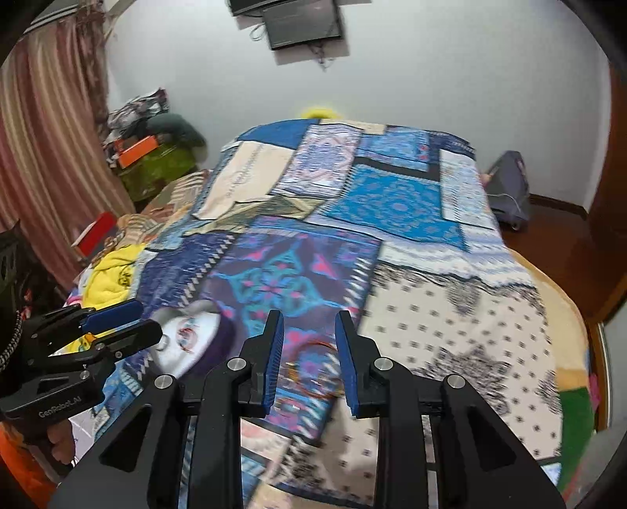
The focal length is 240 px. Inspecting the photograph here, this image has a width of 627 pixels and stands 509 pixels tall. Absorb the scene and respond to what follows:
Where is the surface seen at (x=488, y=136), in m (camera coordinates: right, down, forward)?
(1.058, -0.716, 0.968)

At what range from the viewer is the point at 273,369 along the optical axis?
8.3 cm

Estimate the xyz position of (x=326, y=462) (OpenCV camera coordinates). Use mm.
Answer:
(18, 169, 149)

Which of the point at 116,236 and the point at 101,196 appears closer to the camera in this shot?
the point at 116,236

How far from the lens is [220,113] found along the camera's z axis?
4.435 ft

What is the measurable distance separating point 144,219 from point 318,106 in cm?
109.8

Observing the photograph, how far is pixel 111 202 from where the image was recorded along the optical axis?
4.477 feet

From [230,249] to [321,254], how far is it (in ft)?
0.441

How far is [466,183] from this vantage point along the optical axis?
48.4 cm

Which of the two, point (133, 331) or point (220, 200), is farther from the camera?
point (220, 200)

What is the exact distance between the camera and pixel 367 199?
500 mm

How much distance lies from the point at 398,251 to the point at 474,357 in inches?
6.52

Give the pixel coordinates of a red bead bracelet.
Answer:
(187, 336)

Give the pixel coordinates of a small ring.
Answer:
(163, 342)

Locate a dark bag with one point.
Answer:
(510,188)

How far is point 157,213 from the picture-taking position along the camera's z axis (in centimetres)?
96.2

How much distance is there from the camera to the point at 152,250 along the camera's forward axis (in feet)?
1.468

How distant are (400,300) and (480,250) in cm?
21.2

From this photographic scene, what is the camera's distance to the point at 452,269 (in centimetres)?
25.1

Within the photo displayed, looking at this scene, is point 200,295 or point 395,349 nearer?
point 395,349
